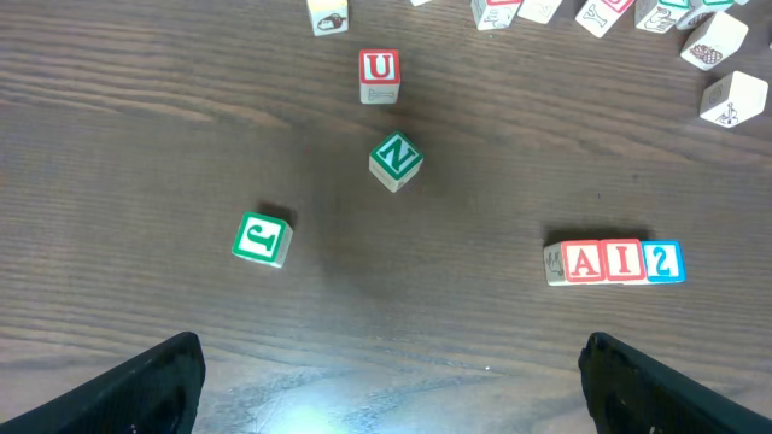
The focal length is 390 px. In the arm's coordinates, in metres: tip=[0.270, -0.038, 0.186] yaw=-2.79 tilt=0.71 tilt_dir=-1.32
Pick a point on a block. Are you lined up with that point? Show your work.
Block: at (261, 246)
Going straight down, the gripper lands at: (363, 329)
Error right in the image ≈ -0.071 m
Error up in the image ≈ 0.055 m
Image right, in the arm's axes = (cos(yaw), sin(yaw)) = (cos(-2.79), sin(-2.79)) = (-0.939, -0.344)
Image up, in the arm's axes = (-sin(yaw), cos(yaw)) = (0.344, -0.939)
Move = error right × image right + error up × image up = -0.071 × (-0.939, -0.344) + 0.055 × (0.344, -0.939) = (0.086, -0.027) m
Target = tip + move = (0.270, -0.038) + (0.086, -0.027) = (0.356, -0.065) m
Distance to move = √(0.086² + (-0.027)²) = 0.090 m
Lined up (within 0.02 m)? 0.090 ≥ 0.02, so no
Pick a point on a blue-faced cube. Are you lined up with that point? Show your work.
Blue-faced cube: at (664, 258)
Going straight down, the gripper lands at: (363, 329)
Error right in the image ≈ 0.215 m
Error up in the image ≈ 0.051 m
Image right, in the arm's axes = (cos(yaw), sin(yaw)) = (cos(-2.79), sin(-2.79)) = (-0.939, -0.344)
Image up, in the arm's axes = (-sin(yaw), cos(yaw)) = (0.344, -0.939)
Move = error right × image right + error up × image up = 0.215 × (-0.939, -0.344) + 0.051 × (0.344, -0.939) = (-0.184, -0.122) m
Target = tip + move = (0.270, -0.038) + (-0.184, -0.122) = (0.086, -0.160) m
Distance to move = √((-0.184)² + (-0.122)²) = 0.221 m
Lined up (within 0.02 m)? 0.221 ≥ 0.02, so no
